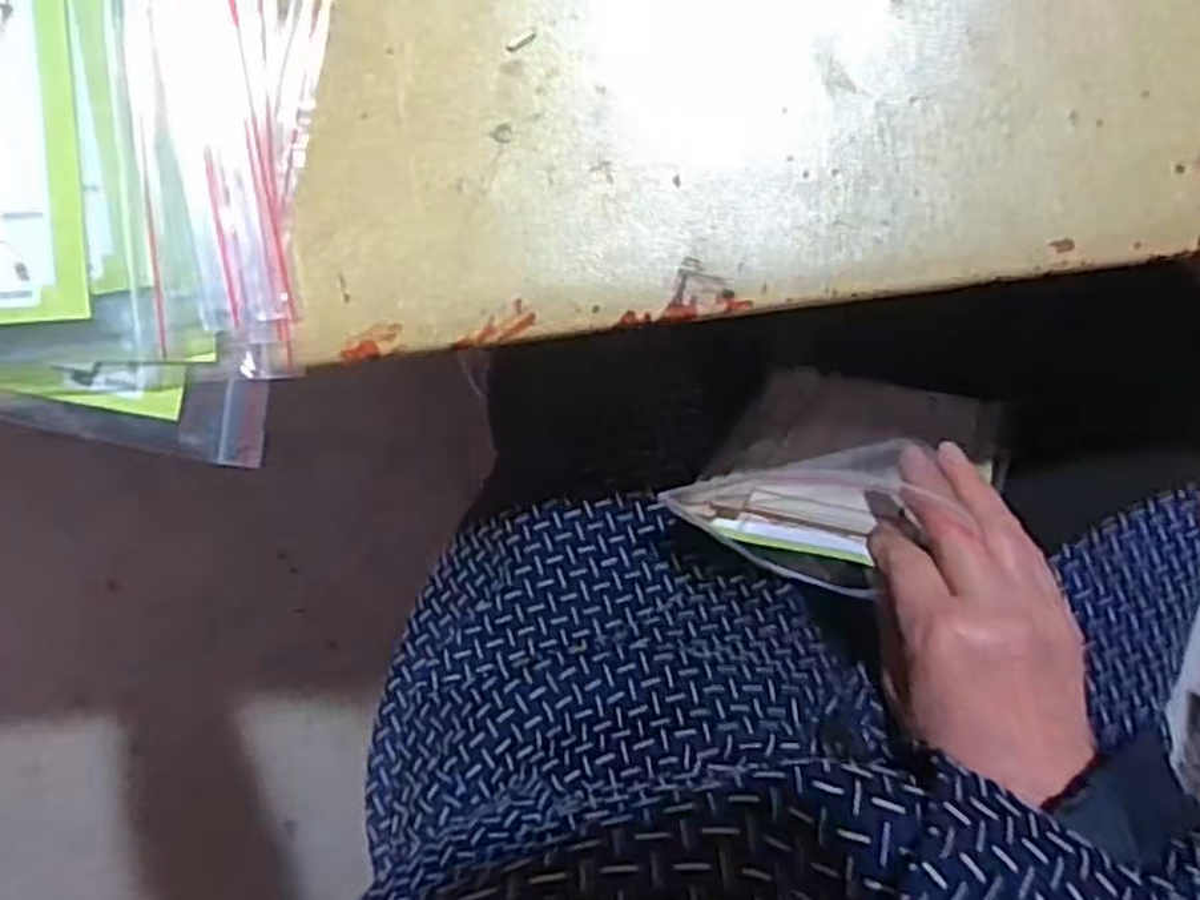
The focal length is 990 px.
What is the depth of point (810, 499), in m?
0.503
